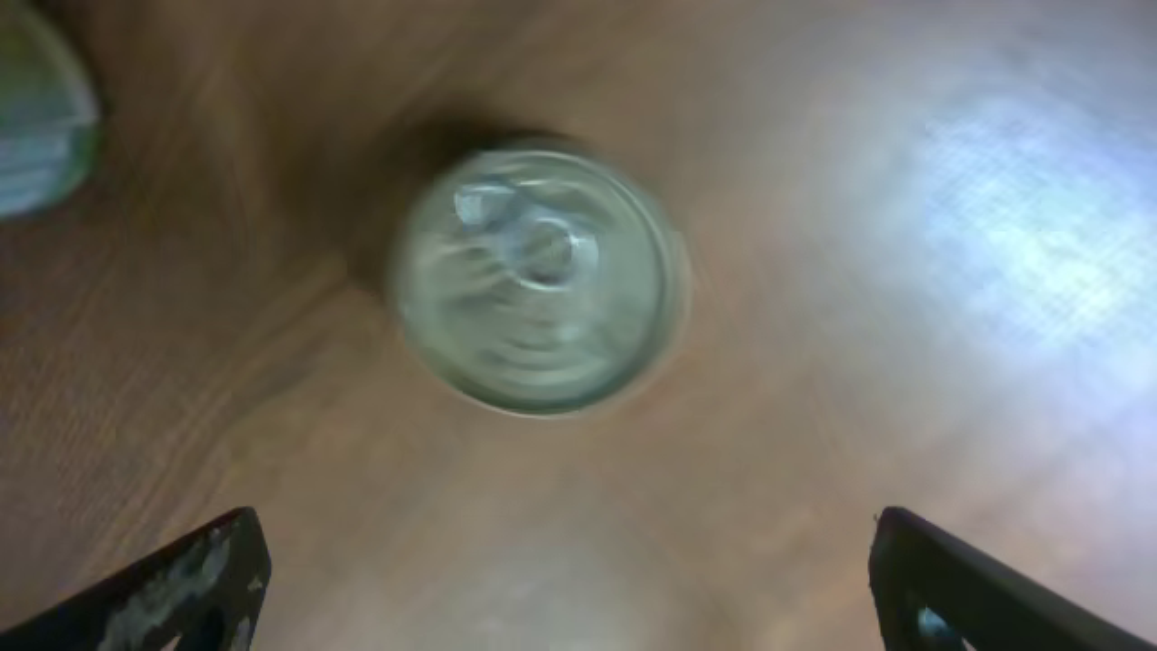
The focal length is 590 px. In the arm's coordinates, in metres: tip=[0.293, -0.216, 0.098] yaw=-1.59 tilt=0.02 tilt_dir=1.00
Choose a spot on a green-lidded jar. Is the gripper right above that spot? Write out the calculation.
Green-lidded jar: at (539, 279)
Where the gripper would land: (579, 338)
Error right in the picture ≈ -0.011 m
Error up in the picture ≈ 0.017 m
Picture right, in the arm's axes = (cos(yaw), sin(yaw)) = (cos(-1.59), sin(-1.59)) = (-0.019, -1.000)
Picture up, in the arm's axes = (-sin(yaw), cos(yaw)) = (1.000, -0.019)
Move = error right × picture right + error up × picture up = -0.011 × (-0.019, -1.000) + 0.017 × (1.000, -0.019) = (0.017, 0.011) m
Target = tip + move = (0.293, -0.216) + (0.017, 0.011) = (0.310, -0.205) m
Length of the move = √(0.017² + 0.011²) = 0.02025 m
Lined up (within 0.02 m)? 0.02025 ≥ 0.02, so no
